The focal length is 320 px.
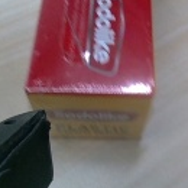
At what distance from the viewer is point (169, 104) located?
0.603 ft

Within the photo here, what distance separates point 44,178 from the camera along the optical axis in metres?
0.092

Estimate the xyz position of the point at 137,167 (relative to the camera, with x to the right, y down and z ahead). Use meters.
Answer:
(0.024, 0.039, 0.167)

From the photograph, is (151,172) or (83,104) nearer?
(83,104)

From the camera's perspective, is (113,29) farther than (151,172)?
No

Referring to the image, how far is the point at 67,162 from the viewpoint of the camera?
16.9 centimetres

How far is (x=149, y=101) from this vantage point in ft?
0.434

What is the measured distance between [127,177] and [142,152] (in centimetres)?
1.6

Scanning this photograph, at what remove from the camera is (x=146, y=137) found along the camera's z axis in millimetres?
174

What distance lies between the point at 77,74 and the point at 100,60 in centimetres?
1.2

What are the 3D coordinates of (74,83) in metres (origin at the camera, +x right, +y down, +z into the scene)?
(-0.007, -0.004, 0.131)

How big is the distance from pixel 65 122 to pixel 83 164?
0.093ft

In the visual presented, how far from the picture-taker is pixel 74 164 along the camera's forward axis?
0.169 m

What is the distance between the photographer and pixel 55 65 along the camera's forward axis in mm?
135

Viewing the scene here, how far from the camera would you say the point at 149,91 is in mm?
128

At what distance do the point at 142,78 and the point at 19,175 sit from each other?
0.068 metres

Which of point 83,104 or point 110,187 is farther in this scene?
point 110,187
